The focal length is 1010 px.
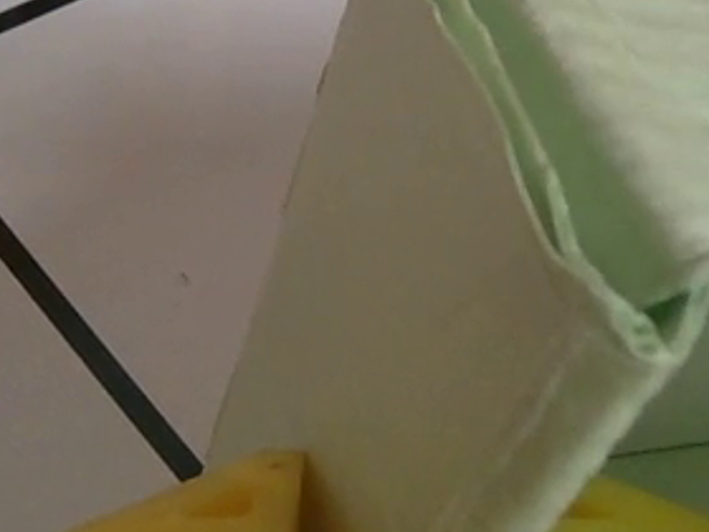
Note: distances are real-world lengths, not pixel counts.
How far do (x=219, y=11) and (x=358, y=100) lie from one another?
0.110 meters

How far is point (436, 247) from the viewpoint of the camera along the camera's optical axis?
72mm

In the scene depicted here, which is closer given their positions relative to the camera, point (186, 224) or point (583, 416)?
point (583, 416)

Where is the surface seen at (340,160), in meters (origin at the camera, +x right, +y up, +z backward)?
(-0.001, 0.010, -0.090)

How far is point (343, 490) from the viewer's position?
0.283 ft

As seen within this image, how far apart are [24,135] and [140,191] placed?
0.82 inches

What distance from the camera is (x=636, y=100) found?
64 mm

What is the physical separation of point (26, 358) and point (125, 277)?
1.9 cm

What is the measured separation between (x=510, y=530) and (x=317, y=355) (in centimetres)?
3.2

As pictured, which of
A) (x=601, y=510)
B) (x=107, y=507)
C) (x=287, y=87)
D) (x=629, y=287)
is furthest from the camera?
(x=287, y=87)

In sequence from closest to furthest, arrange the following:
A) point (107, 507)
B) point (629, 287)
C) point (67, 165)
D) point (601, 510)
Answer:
point (629, 287), point (601, 510), point (107, 507), point (67, 165)

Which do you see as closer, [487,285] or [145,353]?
[487,285]

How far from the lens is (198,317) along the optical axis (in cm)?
15.7

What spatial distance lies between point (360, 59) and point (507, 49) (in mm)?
20

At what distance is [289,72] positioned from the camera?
18.6 cm

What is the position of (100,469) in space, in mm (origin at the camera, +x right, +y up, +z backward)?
(-35, -28, -143)

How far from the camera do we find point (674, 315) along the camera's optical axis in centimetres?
5.7

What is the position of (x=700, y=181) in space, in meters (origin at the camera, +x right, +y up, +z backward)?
(0.021, 0.005, -0.061)

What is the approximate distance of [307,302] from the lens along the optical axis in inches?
3.82

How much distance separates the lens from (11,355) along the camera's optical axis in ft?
0.479

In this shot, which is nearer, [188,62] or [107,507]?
[107,507]

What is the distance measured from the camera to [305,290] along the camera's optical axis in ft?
0.321
